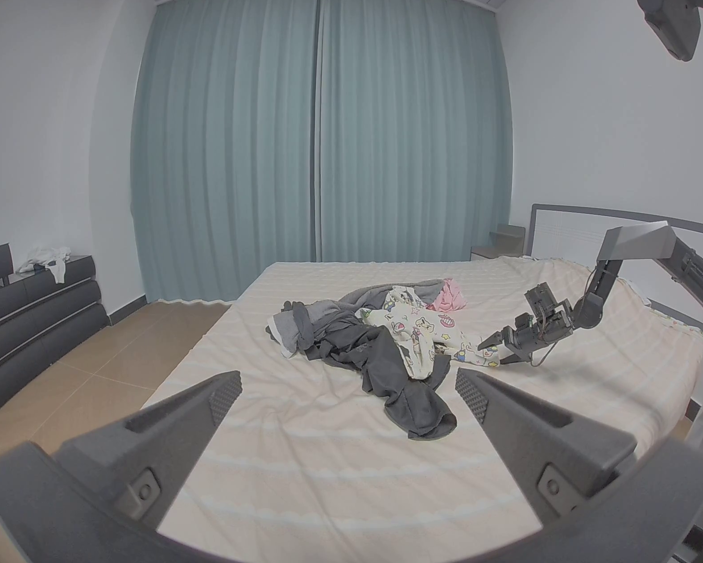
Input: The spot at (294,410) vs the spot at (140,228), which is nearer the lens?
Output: The spot at (294,410)
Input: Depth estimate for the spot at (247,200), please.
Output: 1.53 m
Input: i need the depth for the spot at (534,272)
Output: 1.10 m
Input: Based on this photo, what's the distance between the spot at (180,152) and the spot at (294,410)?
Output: 1.96 m
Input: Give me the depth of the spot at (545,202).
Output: 1.39 m
